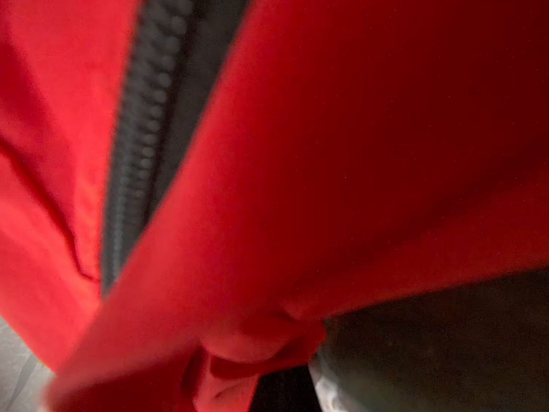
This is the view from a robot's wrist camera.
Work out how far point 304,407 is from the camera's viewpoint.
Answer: 62 millimeters.
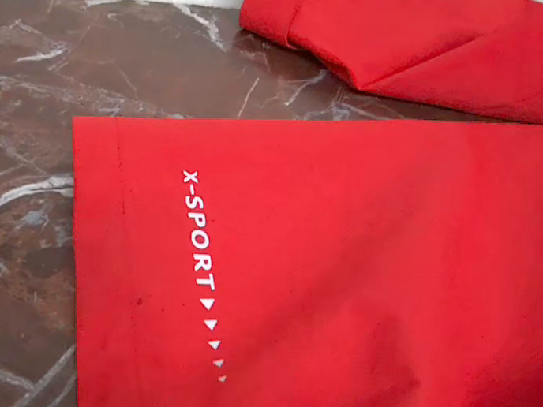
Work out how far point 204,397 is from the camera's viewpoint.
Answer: 190 millimeters.
